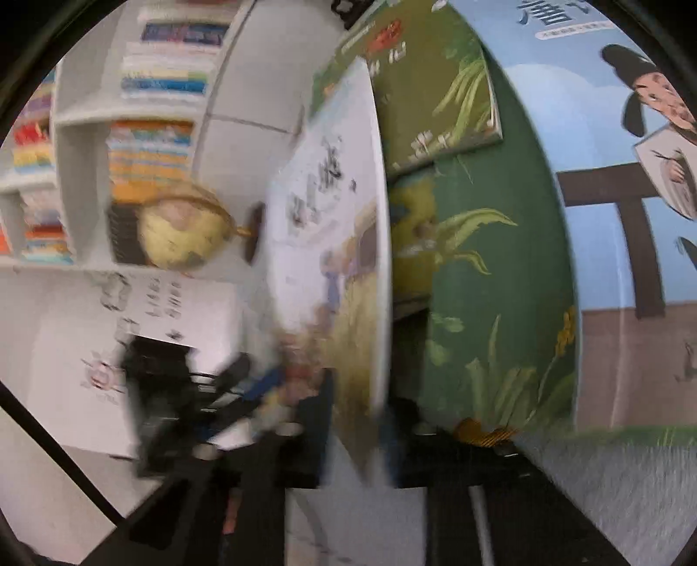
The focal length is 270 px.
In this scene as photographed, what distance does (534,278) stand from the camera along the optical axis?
6.1cm

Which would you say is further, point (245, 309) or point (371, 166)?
point (245, 309)

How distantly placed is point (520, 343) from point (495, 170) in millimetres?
55

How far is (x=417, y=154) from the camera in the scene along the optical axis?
9.5 centimetres

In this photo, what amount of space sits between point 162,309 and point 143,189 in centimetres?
147.0

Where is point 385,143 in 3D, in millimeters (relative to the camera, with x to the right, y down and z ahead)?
(17, -80, 112)

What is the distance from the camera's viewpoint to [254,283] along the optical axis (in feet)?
1.620

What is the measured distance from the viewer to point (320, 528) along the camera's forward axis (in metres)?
0.212

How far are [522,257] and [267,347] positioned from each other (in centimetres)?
37.4

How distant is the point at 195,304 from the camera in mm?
1769

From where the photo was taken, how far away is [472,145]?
74 millimetres

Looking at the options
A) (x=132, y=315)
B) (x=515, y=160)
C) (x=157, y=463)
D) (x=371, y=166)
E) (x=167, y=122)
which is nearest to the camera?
(x=515, y=160)

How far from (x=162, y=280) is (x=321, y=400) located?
2192 millimetres

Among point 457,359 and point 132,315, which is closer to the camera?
point 457,359

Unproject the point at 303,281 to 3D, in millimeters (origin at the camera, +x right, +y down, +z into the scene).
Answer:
(-34, -18, 185)

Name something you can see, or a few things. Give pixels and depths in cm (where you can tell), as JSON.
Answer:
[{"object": "globe", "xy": [183, 230], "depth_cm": 38.1}, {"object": "blue book", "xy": [587, 152]}]

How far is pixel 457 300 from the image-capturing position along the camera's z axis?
80 mm

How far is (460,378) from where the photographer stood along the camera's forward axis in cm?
7.6
